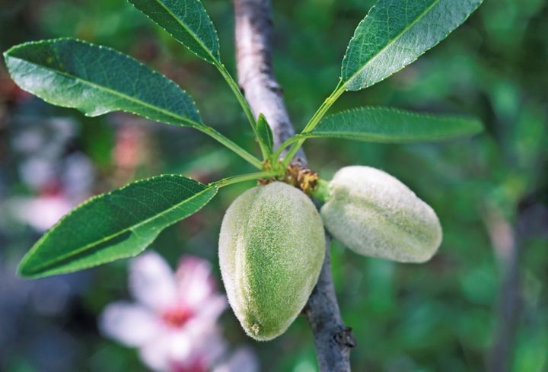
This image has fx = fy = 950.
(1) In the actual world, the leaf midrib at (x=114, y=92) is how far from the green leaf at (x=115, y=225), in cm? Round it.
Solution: 3 cm
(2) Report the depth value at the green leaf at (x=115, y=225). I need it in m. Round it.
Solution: 0.19 m
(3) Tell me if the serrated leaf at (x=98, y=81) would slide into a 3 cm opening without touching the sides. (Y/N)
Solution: Y
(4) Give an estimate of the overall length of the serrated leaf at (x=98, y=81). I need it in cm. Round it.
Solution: 4 cm
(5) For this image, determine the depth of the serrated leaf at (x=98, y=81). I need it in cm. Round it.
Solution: 21 cm
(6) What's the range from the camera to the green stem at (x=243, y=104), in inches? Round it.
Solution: 8 in
